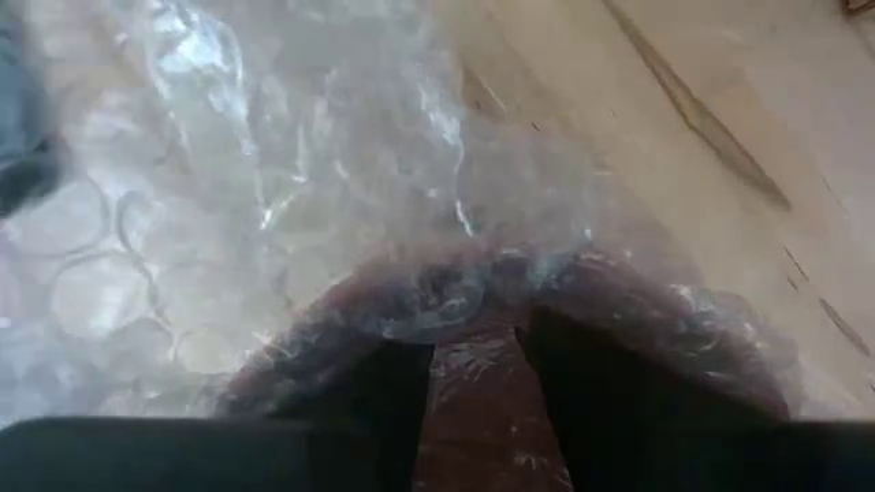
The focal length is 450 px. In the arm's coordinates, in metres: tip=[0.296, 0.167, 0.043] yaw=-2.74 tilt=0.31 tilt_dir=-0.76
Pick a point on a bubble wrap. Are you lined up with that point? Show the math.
Bubble wrap: at (298, 216)
Spot straight below the gripper: (486, 291)
Error right in the image ≈ -0.067 m
Error up in the image ≈ 0.025 m
Image right, in the arm's axes = (cos(yaw), sin(yaw)) = (cos(-2.74), sin(-2.74)) = (-0.920, -0.391)
Image up, in the arm's axes = (-sin(yaw), cos(yaw)) = (0.391, -0.920)
Move = error right · image right + error up · image up = -0.067 · (-0.920, -0.391) + 0.025 · (0.391, -0.920) = (0.071, 0.003) m
New position = tip + move = (0.296, 0.167) + (0.071, 0.003) = (0.367, 0.170) m
Length of the move = √(0.071² + 0.003²) = 0.071 m
Lined up (within 0.02 m)? 0.071 ≥ 0.02, so no
